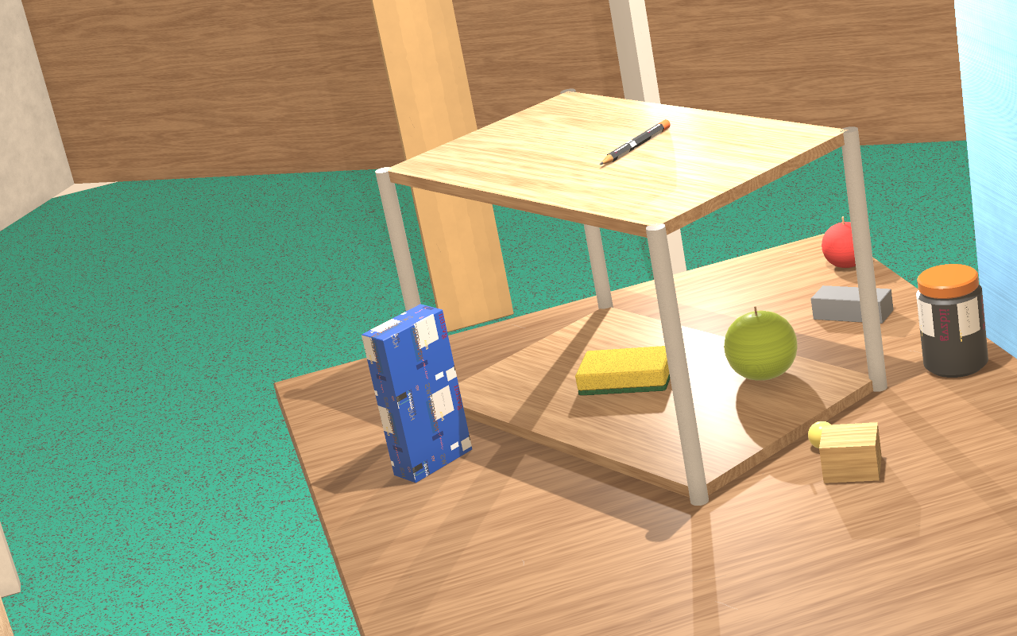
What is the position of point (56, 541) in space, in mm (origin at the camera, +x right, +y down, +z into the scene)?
(-981, 485, 3966)

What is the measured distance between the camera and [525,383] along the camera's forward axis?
217.6 cm

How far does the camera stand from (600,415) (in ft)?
6.762

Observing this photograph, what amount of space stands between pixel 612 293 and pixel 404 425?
1.688ft

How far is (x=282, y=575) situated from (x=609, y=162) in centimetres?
190.4

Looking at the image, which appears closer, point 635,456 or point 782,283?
point 635,456

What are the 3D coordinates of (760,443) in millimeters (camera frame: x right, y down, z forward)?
(266, 132, 1930)

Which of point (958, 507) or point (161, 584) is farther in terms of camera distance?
point (161, 584)

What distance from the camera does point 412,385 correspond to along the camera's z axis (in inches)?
78.45

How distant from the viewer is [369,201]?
5.733 m

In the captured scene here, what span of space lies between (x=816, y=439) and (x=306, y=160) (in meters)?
4.380

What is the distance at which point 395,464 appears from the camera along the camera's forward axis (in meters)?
2.036

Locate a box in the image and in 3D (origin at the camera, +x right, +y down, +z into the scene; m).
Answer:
(417, 392), at (-0.099, 0.081, 1.999)

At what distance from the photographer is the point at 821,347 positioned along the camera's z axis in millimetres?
2149

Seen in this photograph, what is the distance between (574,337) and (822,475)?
50.2 cm

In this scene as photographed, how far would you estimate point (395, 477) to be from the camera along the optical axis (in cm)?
204.3

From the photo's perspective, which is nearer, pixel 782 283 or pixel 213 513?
pixel 782 283

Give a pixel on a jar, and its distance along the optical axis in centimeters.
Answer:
[952,320], 198.3 centimeters

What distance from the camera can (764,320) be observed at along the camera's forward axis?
2.036 m
